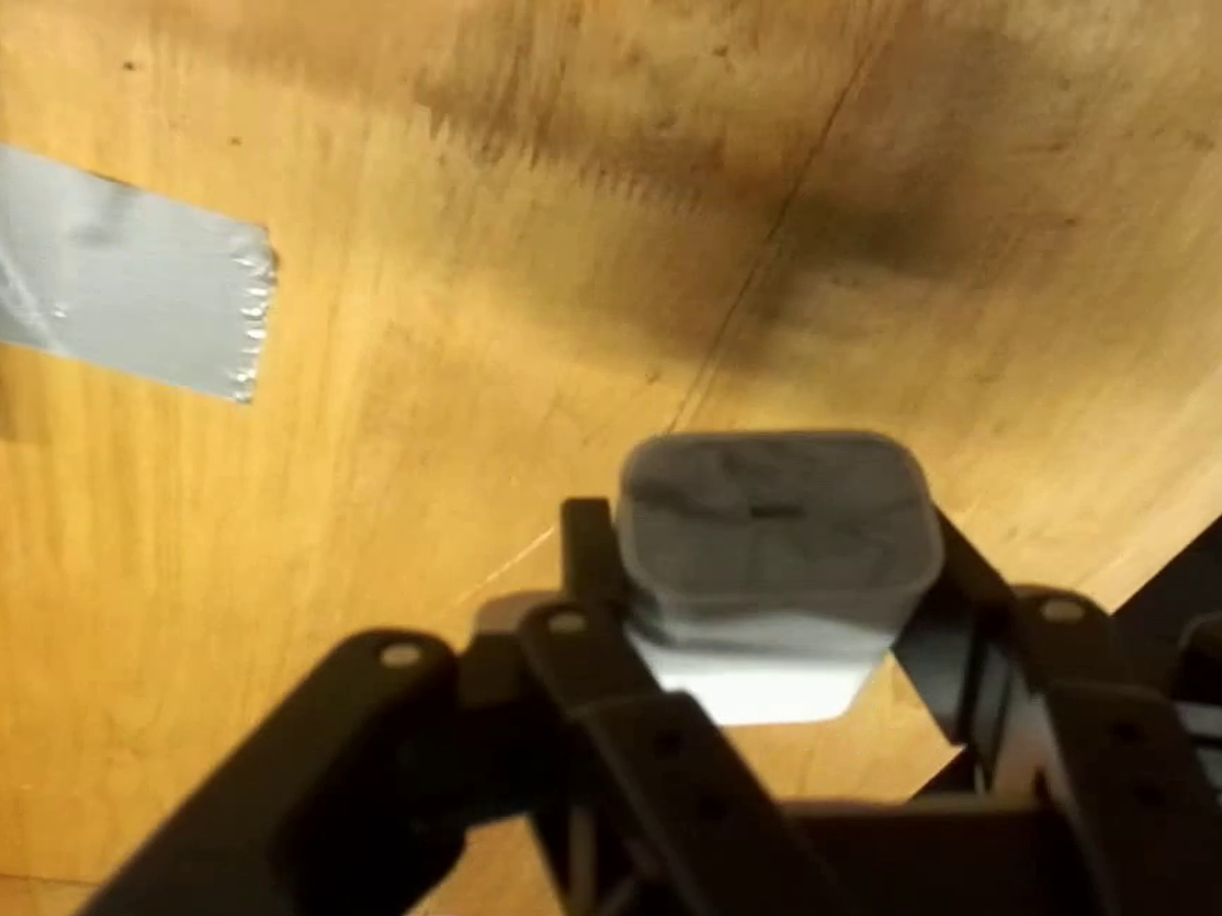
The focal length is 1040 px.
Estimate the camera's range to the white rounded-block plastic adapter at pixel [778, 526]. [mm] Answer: ~138 mm
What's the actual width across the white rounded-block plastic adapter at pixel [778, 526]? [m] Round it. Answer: ~0.04 m
